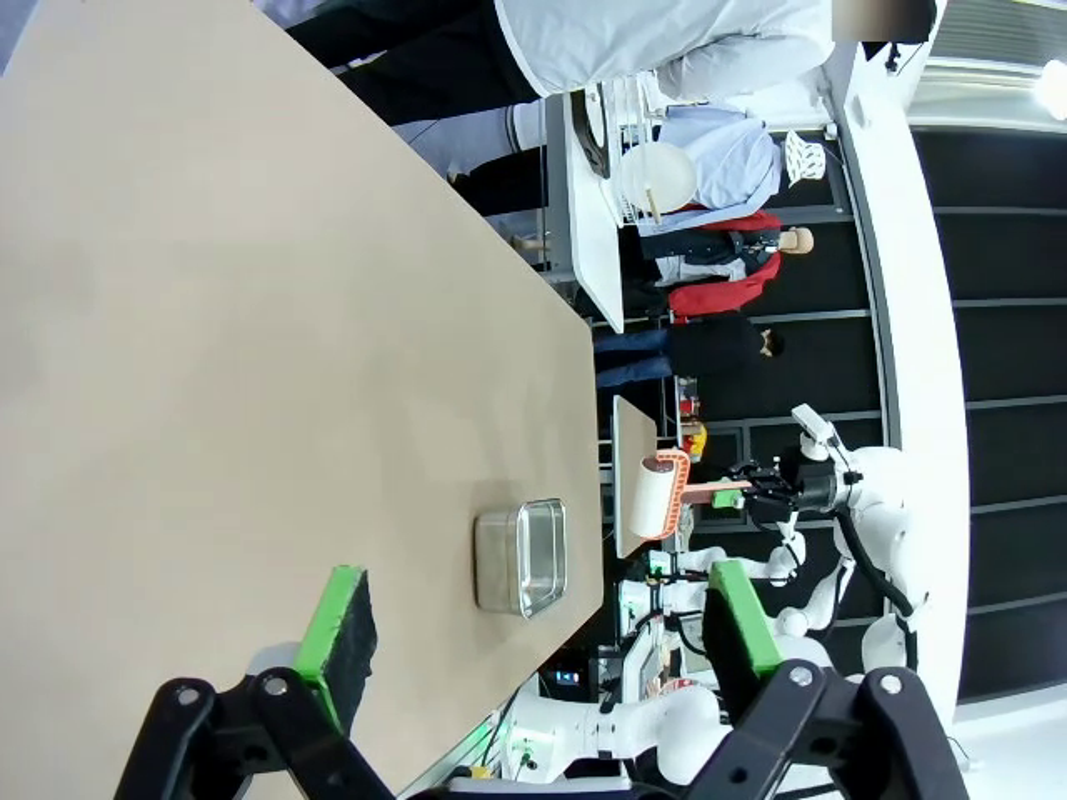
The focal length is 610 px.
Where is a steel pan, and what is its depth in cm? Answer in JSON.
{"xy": [522, 557], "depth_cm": 60.8}
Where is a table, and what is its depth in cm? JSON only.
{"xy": [200, 334], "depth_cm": 30.3}
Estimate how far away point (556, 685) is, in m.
2.761
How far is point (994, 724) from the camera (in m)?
3.183
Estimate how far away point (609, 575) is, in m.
2.043
